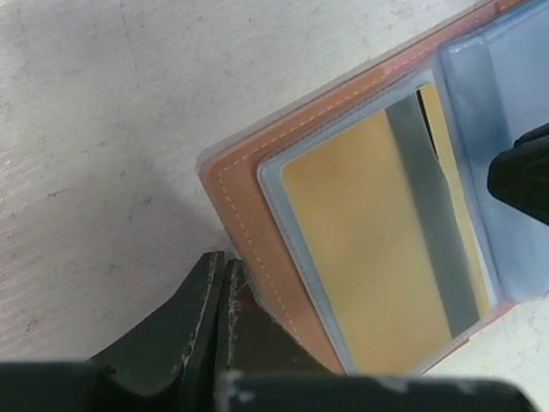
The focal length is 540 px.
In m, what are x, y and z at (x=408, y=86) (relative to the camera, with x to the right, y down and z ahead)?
(0.038, -0.034, 0.156)

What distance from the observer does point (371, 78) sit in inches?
6.03

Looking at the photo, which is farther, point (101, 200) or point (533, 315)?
point (533, 315)

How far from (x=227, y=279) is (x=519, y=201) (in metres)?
0.083

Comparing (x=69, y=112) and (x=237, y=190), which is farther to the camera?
(x=237, y=190)

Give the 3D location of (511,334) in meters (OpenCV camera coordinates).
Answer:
(0.090, 0.049, 0.208)

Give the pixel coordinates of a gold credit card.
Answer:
[368,244]

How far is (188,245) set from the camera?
14.7 cm

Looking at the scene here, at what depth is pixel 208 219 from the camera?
147 millimetres

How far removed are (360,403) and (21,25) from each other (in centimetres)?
11.7

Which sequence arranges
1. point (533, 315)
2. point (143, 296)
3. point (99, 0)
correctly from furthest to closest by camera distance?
point (533, 315) > point (143, 296) > point (99, 0)

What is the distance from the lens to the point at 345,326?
0.166m

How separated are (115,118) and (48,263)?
0.040m

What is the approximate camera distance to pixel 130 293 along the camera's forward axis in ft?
0.471

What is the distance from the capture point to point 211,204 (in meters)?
0.146

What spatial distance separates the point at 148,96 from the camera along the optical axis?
0.432 feet

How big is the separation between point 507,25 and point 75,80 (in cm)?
12.3

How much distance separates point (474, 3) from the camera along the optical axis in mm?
162
